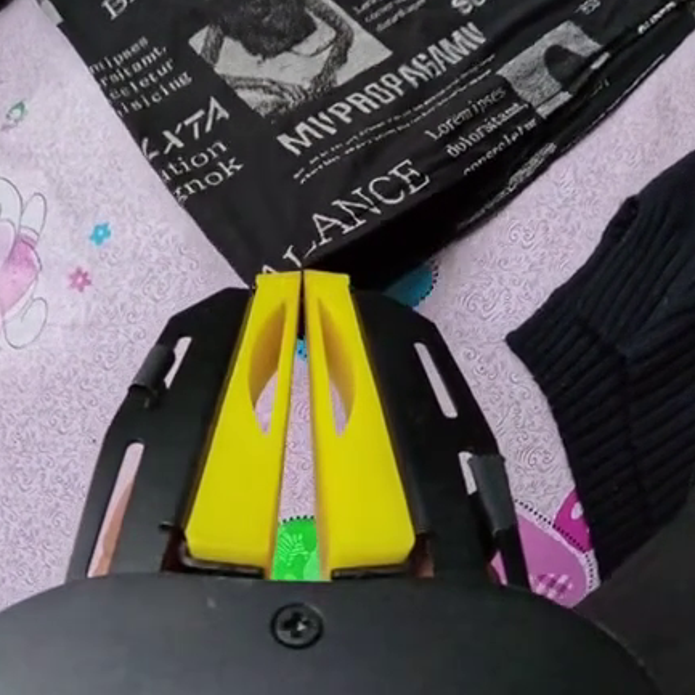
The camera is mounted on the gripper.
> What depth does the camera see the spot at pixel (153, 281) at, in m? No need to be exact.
0.26 m.
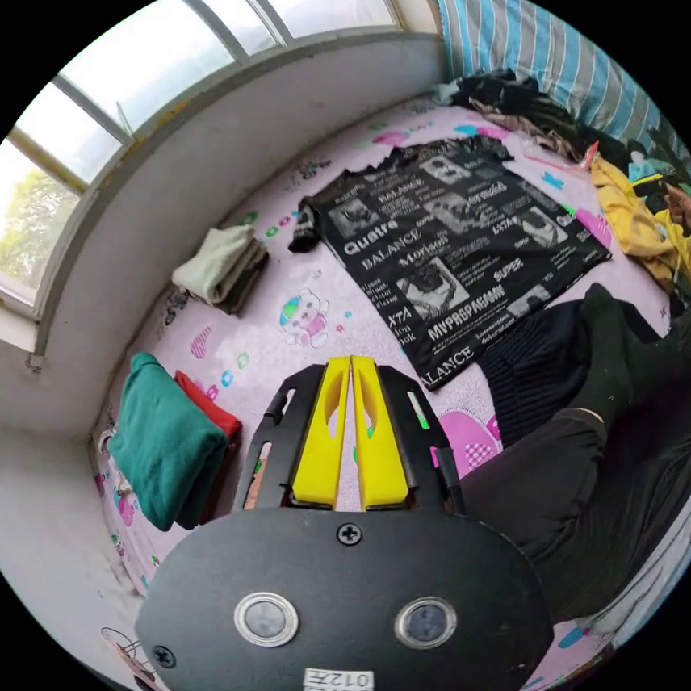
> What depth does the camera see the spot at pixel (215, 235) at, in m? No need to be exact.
0.56 m.
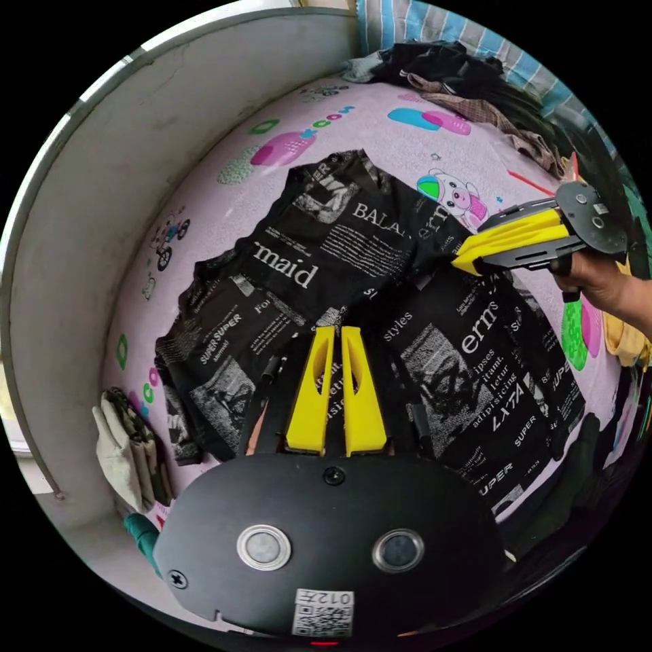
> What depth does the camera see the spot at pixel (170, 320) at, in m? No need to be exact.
0.27 m.
